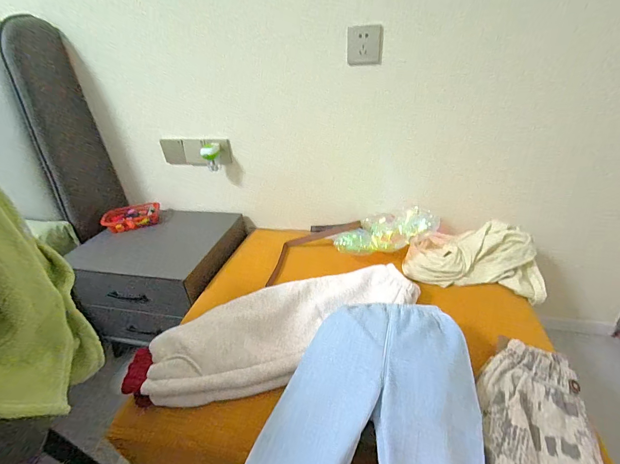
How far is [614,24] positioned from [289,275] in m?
1.30

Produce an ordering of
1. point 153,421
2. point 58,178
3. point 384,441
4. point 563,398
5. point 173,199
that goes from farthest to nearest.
1. point 173,199
2. point 58,178
3. point 153,421
4. point 563,398
5. point 384,441

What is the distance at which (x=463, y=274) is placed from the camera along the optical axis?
78.7 cm

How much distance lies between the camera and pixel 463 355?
19.64 inches

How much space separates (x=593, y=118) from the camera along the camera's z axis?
1071 mm

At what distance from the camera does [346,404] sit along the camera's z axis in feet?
1.41

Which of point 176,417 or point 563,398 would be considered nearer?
point 563,398

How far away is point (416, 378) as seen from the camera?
0.46 metres

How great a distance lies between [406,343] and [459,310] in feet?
0.93

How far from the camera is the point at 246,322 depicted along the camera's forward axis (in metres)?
0.66

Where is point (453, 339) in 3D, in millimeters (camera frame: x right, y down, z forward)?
(242, 181, 514)

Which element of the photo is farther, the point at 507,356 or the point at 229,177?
the point at 229,177

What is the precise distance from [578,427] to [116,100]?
1503 mm

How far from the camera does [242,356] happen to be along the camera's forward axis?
23.40 inches

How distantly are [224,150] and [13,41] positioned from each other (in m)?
0.62

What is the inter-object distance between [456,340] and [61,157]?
4.025ft

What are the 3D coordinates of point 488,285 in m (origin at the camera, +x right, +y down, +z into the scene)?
(0.466, 0.139, 0.792)

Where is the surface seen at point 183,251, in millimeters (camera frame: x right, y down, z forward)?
(-541, 82, 1303)

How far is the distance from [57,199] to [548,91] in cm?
181.4

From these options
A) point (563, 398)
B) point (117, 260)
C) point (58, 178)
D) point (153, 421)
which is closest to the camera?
point (563, 398)

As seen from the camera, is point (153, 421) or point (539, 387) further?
point (153, 421)

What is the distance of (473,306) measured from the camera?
2.341 feet

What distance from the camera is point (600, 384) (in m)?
1.06
